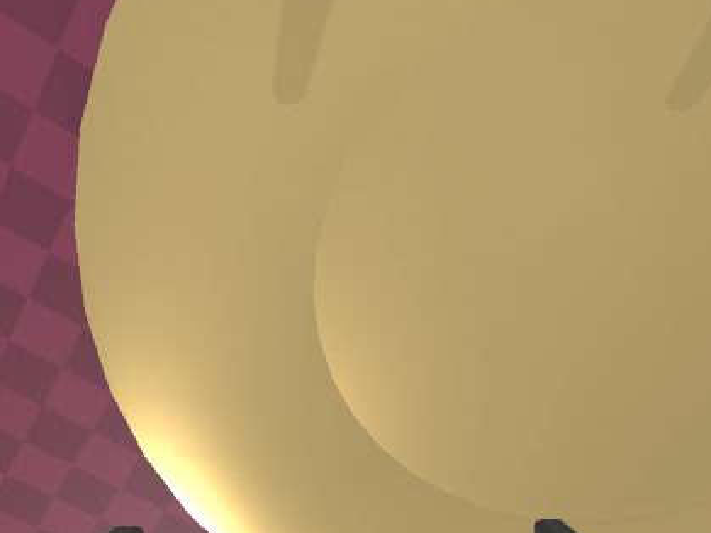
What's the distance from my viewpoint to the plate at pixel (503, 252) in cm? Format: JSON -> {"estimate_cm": 13.9}
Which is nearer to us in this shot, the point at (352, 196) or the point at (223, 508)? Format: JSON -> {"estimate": "point at (352, 196)"}
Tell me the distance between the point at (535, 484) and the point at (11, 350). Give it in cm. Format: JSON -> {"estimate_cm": 16.2}
